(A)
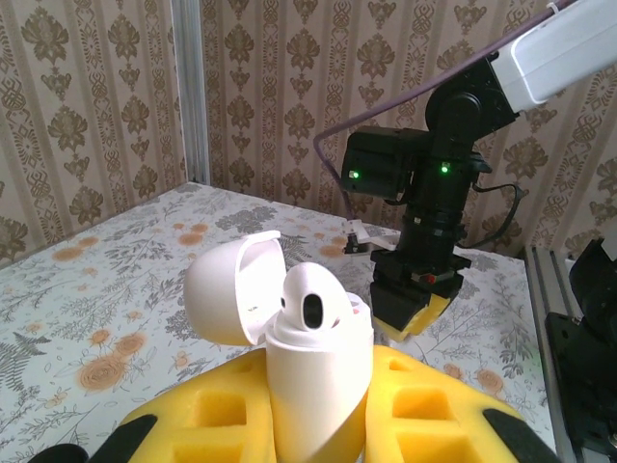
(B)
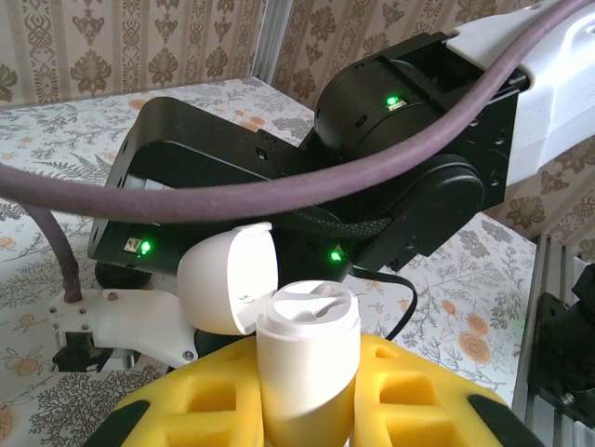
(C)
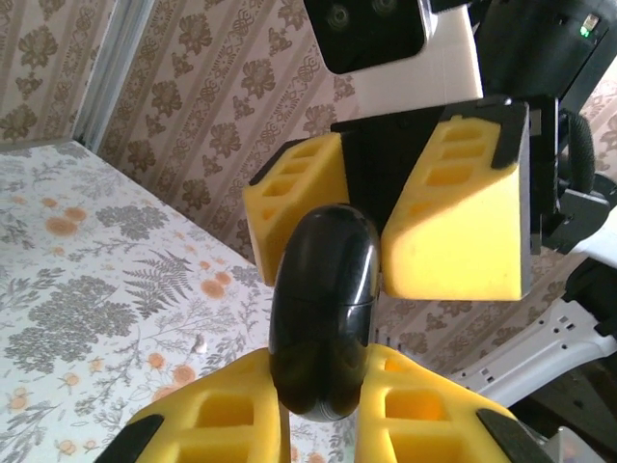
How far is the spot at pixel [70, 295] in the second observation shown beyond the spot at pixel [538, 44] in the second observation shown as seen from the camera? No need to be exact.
Around 0.06 metres, I think.
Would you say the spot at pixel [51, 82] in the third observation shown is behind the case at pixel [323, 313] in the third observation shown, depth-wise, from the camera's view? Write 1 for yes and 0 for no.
1
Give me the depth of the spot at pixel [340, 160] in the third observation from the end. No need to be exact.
The depth is 0.77 metres.
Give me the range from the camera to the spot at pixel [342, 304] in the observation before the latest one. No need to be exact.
It's about 0.08 metres away.
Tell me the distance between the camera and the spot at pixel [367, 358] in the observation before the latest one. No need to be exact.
Somewhere near 0.08 metres.
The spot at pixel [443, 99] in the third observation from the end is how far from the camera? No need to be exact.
It's roughly 0.32 metres from the lens.
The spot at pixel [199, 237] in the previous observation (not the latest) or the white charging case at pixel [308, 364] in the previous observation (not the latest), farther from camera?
The spot at pixel [199, 237] in the previous observation (not the latest).
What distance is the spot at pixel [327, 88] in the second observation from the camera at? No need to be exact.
0.17 metres, roughly.
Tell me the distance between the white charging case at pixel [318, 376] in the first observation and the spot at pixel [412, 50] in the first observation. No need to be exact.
I'd say 0.68 metres.
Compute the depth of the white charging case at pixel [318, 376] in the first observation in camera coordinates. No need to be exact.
0.06 metres, roughly.
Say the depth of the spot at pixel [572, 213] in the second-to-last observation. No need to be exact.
0.66 metres or so.
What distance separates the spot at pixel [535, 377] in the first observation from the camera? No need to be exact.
Close to 0.42 metres.
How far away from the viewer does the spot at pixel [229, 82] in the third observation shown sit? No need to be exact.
Depth: 0.70 metres.
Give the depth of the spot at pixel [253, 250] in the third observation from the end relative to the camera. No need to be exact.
0.09 metres or so.
